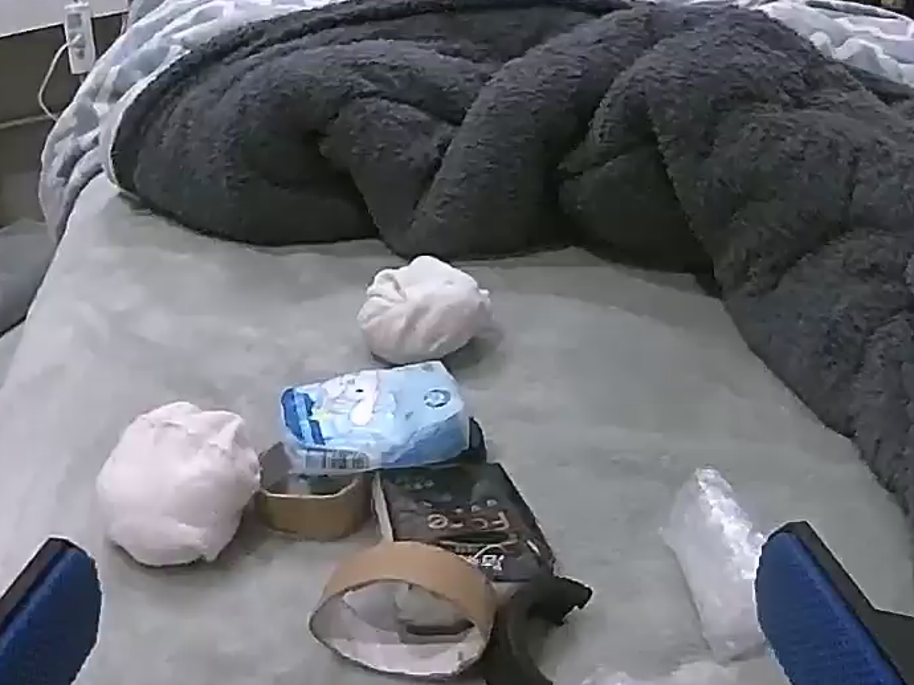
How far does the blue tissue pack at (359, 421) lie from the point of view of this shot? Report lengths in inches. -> 13.4 in
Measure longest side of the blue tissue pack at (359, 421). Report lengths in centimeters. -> 7.7 cm
